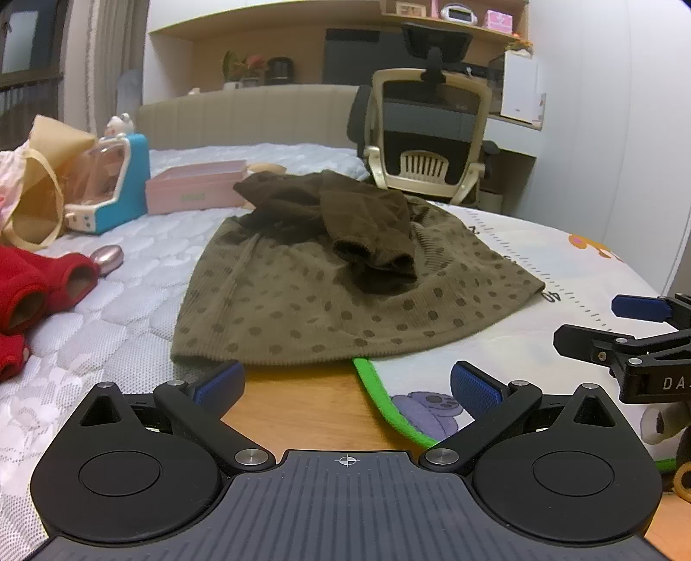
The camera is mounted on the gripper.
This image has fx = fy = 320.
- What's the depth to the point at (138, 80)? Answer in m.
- 1.49 m
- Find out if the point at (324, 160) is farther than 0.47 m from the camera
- yes
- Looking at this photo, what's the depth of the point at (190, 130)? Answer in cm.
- 151 cm
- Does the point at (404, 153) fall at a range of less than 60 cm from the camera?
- no
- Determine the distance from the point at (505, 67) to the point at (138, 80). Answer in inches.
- 90 in
